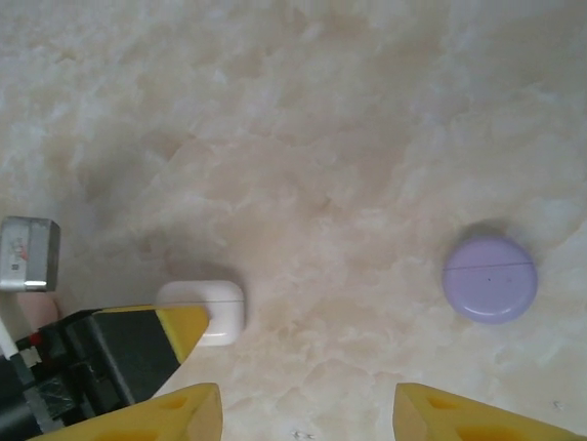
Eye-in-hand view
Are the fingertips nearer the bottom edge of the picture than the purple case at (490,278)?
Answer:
Yes.
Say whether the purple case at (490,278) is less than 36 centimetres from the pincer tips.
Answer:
Yes.
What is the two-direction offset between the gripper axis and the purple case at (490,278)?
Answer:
10.0 centimetres right, 3.6 centimetres down.
